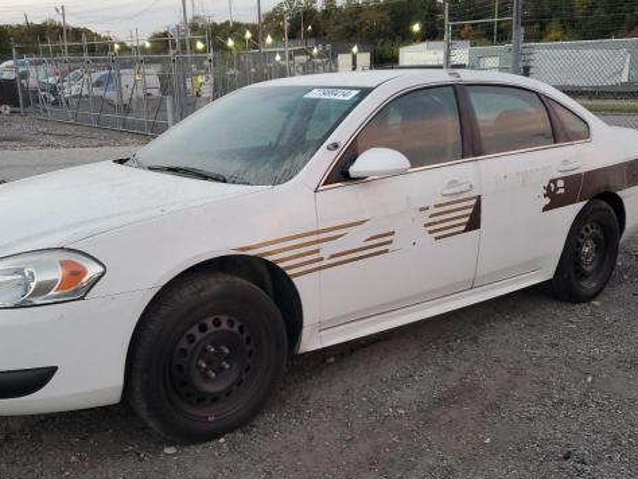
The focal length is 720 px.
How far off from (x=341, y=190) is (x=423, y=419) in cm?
118

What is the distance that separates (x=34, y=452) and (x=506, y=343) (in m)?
2.73

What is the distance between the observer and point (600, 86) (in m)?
30.2

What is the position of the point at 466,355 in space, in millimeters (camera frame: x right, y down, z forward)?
(858, 679, 4203)

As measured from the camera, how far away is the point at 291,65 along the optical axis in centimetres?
1899

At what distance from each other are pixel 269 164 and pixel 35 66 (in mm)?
25514

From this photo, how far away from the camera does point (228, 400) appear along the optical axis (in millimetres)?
3226

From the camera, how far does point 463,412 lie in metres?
3.54

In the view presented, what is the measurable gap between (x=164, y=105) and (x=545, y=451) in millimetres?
17972

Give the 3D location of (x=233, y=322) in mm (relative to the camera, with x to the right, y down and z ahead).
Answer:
(-380, 367, 3165)

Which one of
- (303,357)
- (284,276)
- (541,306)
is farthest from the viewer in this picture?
(541,306)

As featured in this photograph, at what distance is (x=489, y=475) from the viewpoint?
2996 mm

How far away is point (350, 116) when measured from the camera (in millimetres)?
3694

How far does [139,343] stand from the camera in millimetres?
2911

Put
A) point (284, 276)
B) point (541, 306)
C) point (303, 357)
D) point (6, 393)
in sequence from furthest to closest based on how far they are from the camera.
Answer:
point (541, 306), point (303, 357), point (284, 276), point (6, 393)

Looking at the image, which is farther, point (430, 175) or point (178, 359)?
point (430, 175)

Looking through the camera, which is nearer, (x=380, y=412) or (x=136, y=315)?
(x=136, y=315)

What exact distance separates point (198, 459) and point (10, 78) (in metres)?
31.6

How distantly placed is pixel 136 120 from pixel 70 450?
18.1m

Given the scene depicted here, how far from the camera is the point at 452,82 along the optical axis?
13.8ft

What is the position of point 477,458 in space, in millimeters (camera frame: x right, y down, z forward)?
(688, 953, 3131)

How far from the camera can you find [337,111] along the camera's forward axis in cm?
380

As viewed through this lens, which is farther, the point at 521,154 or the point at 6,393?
the point at 521,154
